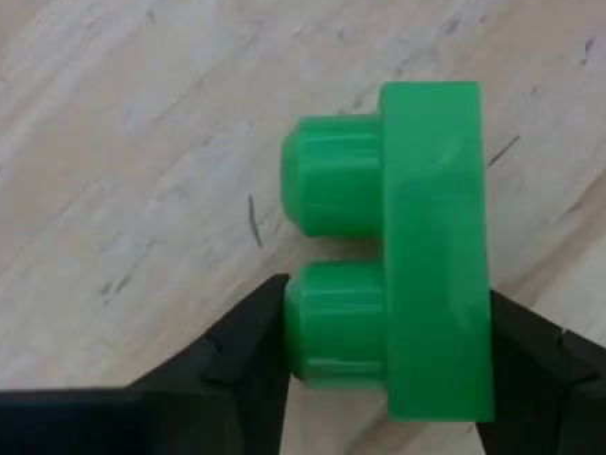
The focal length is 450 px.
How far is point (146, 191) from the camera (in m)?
0.118
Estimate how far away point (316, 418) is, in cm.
11.2
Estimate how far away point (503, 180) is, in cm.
11.7
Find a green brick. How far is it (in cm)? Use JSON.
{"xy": [411, 241], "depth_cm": 8.4}
